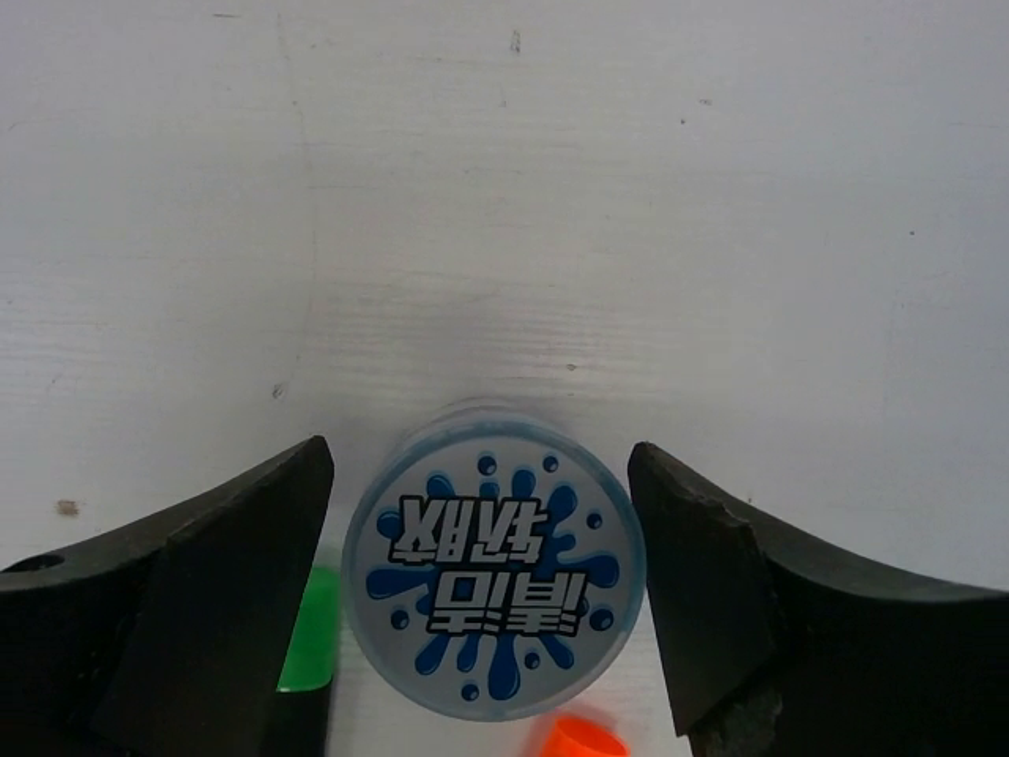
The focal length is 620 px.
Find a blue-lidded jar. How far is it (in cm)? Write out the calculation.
Pixel: (495, 548)
Opposite edges: (409, 695), (576, 445)
Span in the image = √((576 - 409)² + (695 - 445)²) = 301 px
Physical span ≈ 6.2 cm
Distance = focal length · physical span / span in the image = 620 · 6.2 / 301 = 12.8 cm
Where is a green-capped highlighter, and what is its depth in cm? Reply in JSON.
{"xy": [300, 708], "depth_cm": 18.0}
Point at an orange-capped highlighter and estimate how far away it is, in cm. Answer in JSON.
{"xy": [569, 729], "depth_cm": 19.2}
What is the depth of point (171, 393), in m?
0.188
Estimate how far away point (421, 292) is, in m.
0.193
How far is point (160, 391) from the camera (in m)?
0.188
